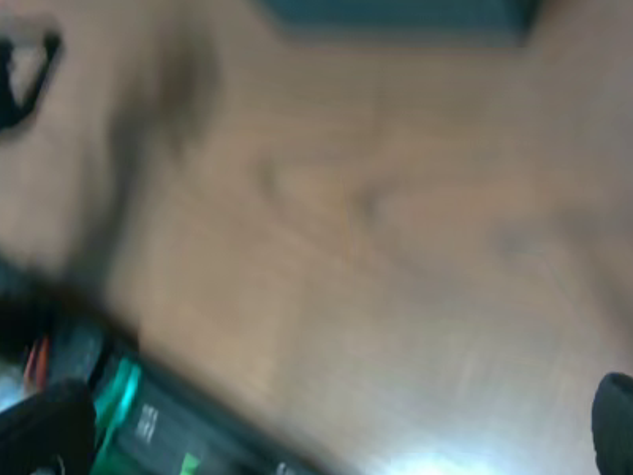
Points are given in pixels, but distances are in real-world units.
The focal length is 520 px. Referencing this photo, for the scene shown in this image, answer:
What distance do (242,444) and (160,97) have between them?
34.1 centimetres

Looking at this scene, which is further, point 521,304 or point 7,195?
point 7,195

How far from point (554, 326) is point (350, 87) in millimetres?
222

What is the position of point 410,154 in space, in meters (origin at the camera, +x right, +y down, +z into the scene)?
(0.063, -0.055, 0.337)

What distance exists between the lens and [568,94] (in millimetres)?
293

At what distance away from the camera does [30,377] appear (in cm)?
41.0

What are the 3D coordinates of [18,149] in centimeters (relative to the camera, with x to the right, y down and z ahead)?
(-35.9, -10.6, 62.8)

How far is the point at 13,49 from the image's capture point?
34.5 centimetres

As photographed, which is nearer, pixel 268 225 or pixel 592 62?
pixel 592 62

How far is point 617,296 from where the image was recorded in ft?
0.81

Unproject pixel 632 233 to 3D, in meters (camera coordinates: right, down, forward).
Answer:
(0.161, -0.002, 0.253)

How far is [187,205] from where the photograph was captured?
435mm

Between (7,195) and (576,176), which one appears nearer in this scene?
(576,176)

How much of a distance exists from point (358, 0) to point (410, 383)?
0.24m

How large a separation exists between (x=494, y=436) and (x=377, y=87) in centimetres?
24.1

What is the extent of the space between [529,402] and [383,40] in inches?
10.57

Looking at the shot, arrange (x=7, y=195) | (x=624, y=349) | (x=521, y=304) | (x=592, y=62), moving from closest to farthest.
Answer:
(x=624, y=349), (x=521, y=304), (x=592, y=62), (x=7, y=195)

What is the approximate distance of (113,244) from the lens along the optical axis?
0.47 metres

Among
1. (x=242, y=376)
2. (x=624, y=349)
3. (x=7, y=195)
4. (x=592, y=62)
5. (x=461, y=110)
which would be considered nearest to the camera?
(x=624, y=349)

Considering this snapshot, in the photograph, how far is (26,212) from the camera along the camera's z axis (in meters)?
0.57

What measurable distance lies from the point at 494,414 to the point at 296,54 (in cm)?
31.2

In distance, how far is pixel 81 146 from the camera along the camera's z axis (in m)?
0.55

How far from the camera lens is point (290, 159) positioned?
0.39 meters
